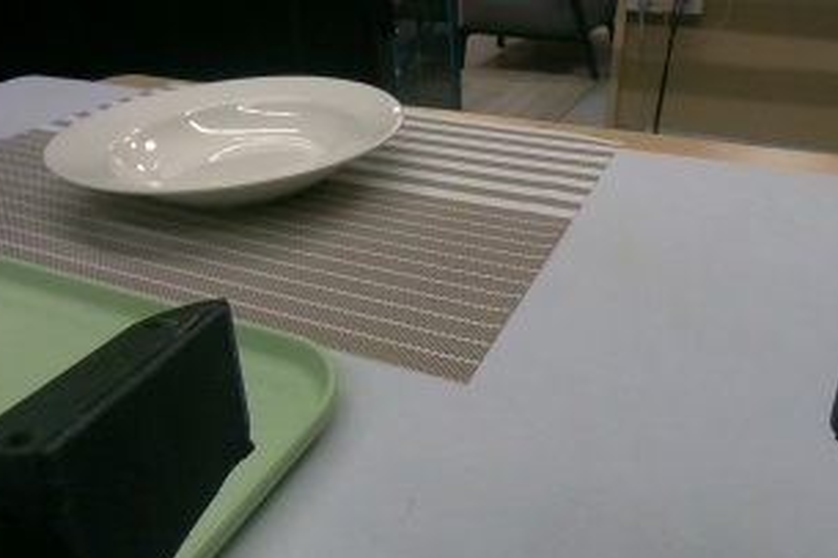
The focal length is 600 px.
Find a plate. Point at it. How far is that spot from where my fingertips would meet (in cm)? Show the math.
Where the fingertips would meet: at (543, 364), depth ≈ 11.2 cm
Plate: at (226, 130), depth ≈ 43.7 cm
Forward = object depth - fingertip depth = 43.7 - 11.2 = 32.5 cm
Right of the fingertips ≈ -20.7 cm
Down from the fingertips ≈ -15.3 cm
Distance = sqrt(forward^2 + right^2 + down^2) = sqrt(32.5^2 + (-20.7)^2 + (-15.3)^2) = 41.5 cm
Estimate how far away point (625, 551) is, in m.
0.177
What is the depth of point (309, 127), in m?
0.435
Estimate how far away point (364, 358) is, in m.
0.251
